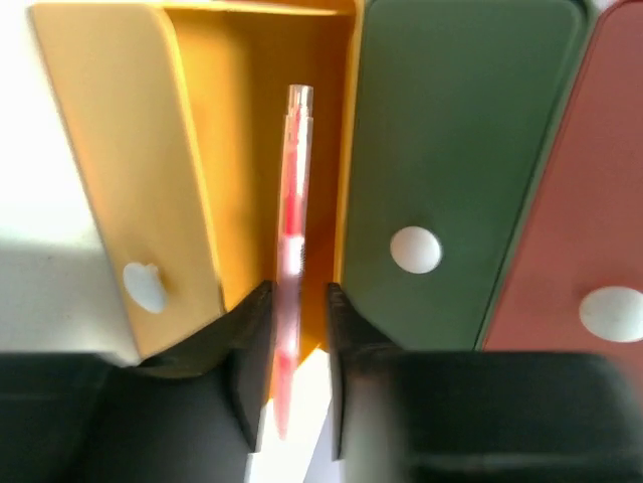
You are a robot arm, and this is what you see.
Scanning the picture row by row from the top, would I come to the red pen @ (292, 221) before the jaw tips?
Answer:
Yes.
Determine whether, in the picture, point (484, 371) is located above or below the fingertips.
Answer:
In the picture, point (484, 371) is below the fingertips.
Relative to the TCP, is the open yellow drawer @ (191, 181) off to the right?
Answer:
no
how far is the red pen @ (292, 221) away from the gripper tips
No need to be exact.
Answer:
That's about 3 cm.
